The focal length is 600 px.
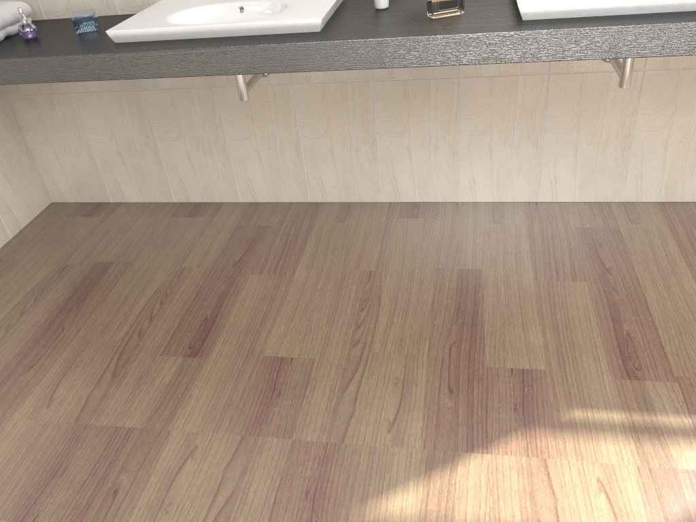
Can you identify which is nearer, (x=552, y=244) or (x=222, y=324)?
(x=222, y=324)

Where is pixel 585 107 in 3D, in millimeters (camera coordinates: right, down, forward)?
(829, -537, 2104)

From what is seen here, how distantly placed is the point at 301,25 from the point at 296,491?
1240mm

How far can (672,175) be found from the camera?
2195mm

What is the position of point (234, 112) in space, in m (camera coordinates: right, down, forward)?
(-0.44, -0.58, 2.34)

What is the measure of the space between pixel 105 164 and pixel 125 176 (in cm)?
9

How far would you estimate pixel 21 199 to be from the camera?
2.55 meters

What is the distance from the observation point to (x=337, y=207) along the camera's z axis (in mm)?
2457

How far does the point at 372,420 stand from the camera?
1.54 m

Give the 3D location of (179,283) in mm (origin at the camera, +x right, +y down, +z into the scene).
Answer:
(-591, 80, 2119)

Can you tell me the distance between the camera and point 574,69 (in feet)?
6.69

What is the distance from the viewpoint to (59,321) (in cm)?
200

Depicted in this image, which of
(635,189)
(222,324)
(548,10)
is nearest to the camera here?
(548,10)

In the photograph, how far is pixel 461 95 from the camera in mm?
2152

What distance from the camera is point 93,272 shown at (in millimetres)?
2233

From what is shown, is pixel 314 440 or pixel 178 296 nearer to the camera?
pixel 314 440

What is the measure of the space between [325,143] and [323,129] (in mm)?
60

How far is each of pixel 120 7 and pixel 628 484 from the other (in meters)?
2.18

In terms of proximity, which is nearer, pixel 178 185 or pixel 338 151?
pixel 338 151

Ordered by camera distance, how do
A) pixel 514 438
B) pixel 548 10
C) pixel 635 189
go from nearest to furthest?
pixel 514 438, pixel 548 10, pixel 635 189

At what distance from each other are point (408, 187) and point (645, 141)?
87 centimetres

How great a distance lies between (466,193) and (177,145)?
46.6 inches

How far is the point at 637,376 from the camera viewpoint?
1.58 m
